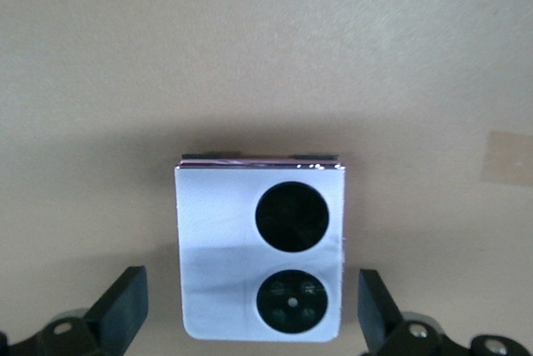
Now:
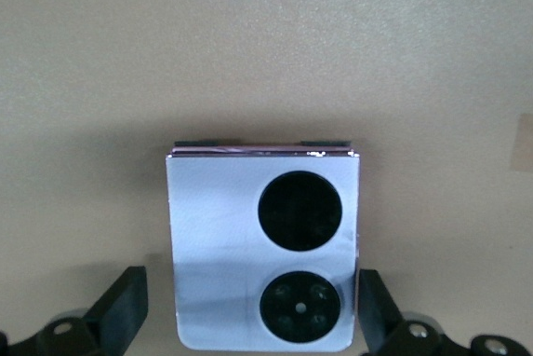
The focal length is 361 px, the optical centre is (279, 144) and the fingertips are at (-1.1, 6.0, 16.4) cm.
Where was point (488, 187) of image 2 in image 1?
[461, 196]
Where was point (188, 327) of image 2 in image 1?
[192, 318]
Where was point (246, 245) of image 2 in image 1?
[244, 246]
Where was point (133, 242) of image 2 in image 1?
[140, 240]
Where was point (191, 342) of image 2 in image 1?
[195, 332]
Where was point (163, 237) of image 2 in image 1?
[168, 236]
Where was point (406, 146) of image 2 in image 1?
[388, 159]
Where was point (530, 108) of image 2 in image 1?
[499, 126]
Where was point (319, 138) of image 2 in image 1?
[310, 151]
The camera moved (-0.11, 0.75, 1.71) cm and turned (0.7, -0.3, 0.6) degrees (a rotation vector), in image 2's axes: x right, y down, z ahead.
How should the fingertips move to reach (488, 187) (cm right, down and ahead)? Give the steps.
Same point in image 1: (461, 196)
Lens distortion: small
With the camera's turn undone = (461, 196) rotated by (-0.7, 0.3, -0.6) degrees = (464, 199)
Parallax in x = 464 - 488 = -24 px
Pixels from centre = 464 - 279 = 185 px
Depth = (focal length * move right - pixels from centre * move ahead) / parallax = (361 * (-0.11) - 185 * 1.71) / (-24) = (-39.71 - 316.35) / (-24) = -356.06 / (-24) = 14.8 cm
Right of the camera = (x - centre x) * depth / focal length = (488 - 279) * 14.8 / 361 = 8.6 cm
Down from the camera = (y - centre y) * depth / focal length = (187 - 144) * 14.8 / 361 = 1.8 cm
Offset = (right, down, depth) - fingertips = (8.6, 1.8, 14.8) - (-1.1, 6.0, 16.4) = (9.7, -4.2, -1.6) cm
Would the fingertips close on that exact spot? no
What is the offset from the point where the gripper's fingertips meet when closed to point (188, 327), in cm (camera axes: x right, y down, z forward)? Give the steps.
Same point in image 1: (192, 318)
Lens distortion: small
With the camera's turn undone = (192, 318) rotated by (-0.7, 0.3, -0.6) degrees = (195, 324)
Parallax in x = 195 - 188 = 7 px, too small to triangulate
Estimated depth ~ 14.4 cm
Right of the camera = (x - centre x) * depth / focal length = (188 - 279) * 14.4 / 361 = -3.6 cm
Down from the camera = (y - centre y) * depth / focal length = (327 - 144) * 14.4 / 361 = 7.3 cm
Offset = (right, down, depth) - fingertips = (-3.6, 7.3, 14.4) - (-1.1, 6.0, 16.4) = (-2.5, 1.3, -2.0) cm
Would the fingertips close on that exact spot? maybe
